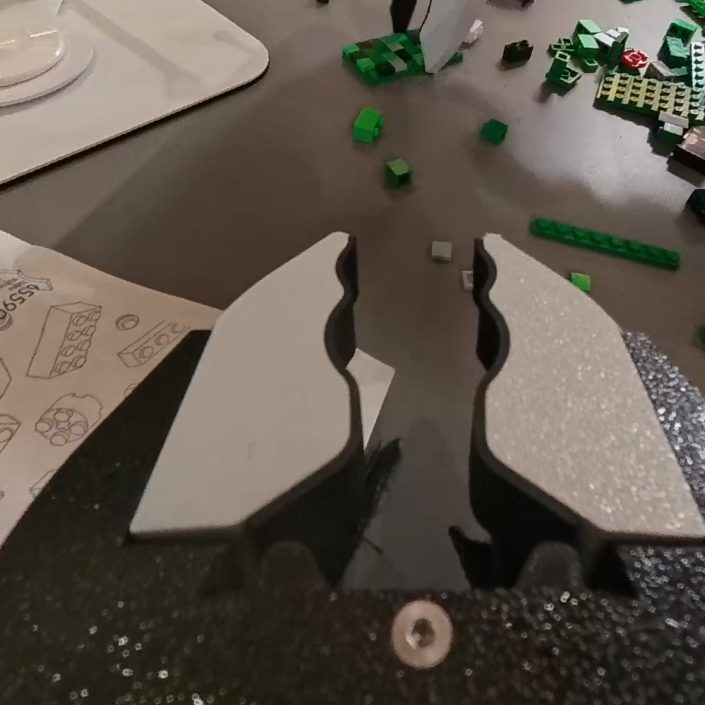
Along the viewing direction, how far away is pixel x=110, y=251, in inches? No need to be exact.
approx. 8 inches
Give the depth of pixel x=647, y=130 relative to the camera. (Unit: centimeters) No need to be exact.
approx. 25 centimeters
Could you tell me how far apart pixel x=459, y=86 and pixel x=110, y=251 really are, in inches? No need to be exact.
approx. 8 inches
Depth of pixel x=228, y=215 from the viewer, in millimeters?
approx. 218 millimeters
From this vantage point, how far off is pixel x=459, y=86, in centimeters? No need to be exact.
approx. 27 centimeters
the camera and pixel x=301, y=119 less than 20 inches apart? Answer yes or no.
yes
